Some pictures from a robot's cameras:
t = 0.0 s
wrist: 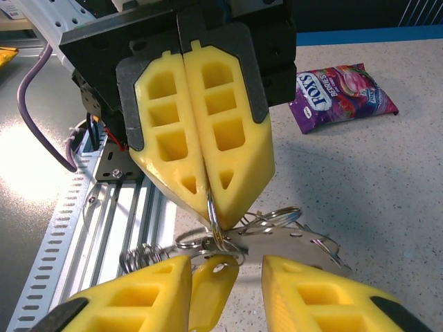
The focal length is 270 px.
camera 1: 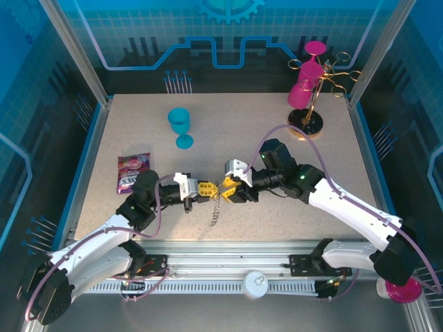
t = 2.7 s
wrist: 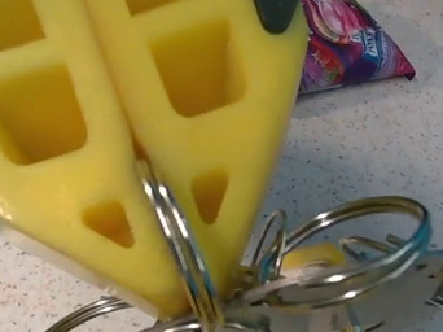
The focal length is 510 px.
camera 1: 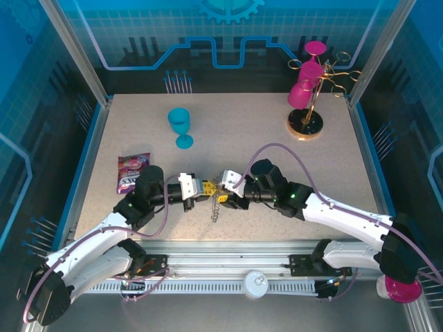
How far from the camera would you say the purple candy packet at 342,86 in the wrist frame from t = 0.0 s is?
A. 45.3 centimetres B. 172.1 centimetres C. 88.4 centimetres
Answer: A
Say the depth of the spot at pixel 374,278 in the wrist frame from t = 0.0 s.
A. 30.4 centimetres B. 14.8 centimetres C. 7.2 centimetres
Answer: A
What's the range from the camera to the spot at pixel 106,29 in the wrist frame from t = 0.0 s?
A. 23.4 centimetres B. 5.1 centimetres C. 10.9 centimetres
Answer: C
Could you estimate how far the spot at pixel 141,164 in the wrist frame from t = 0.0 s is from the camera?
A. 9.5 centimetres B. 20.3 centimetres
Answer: A
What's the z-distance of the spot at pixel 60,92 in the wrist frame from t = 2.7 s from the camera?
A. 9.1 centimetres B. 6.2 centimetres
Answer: B
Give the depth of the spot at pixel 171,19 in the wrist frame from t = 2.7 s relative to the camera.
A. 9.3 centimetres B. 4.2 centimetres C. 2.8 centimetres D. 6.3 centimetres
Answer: D
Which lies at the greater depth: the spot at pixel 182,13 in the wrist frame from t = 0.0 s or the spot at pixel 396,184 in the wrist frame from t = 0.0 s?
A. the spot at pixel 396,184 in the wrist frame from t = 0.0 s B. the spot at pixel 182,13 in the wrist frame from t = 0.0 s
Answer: A
